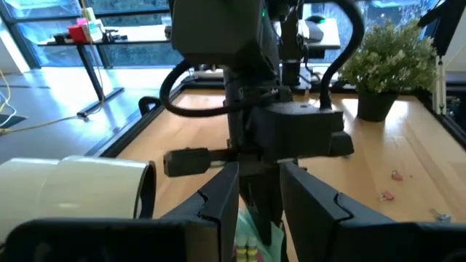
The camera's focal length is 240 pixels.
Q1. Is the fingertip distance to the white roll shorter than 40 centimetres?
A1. Yes.

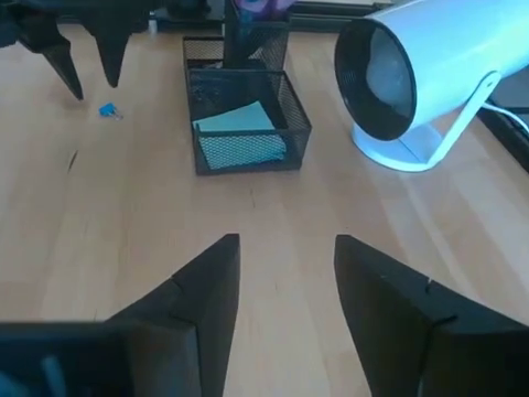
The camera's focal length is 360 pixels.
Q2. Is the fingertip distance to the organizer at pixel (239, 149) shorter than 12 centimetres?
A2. No.

